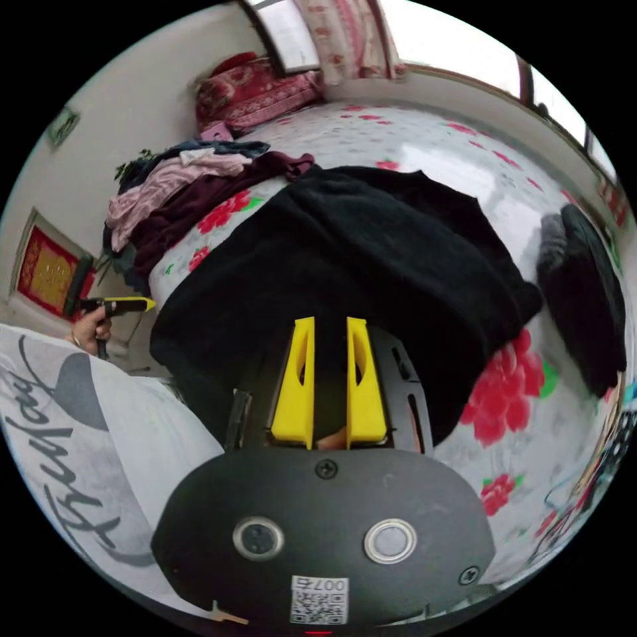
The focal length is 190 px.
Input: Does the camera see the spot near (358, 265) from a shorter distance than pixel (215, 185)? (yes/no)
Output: Yes
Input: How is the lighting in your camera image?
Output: The room is lit by daylight, with the windows at the top overexposed to white.
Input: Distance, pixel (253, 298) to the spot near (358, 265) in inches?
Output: 7.3 in
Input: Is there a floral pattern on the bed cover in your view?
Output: Yes, red flowers.
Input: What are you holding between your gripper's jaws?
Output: Nothing clearly visible; the jaws look open.
